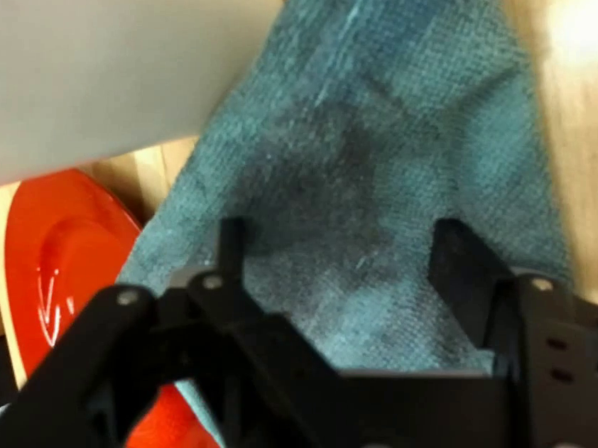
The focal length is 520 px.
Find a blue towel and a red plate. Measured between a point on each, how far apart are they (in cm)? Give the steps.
Blue towel: at (351, 129), depth ≈ 15.2 cm
Red plate: at (64, 249), depth ≈ 36.7 cm
Gap across the image ≈ 16.9 cm
Depth gap = 36.7 - 15.2 = 21.5 cm
Straight-line distance = √(gap across the image² + depth gap²) = √(16.9² + 21.5²) = 27.3 cm
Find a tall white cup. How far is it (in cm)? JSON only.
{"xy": [103, 42], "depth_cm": 13.4}
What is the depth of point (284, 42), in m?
0.147
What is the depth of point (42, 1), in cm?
11.8
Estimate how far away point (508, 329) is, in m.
0.109
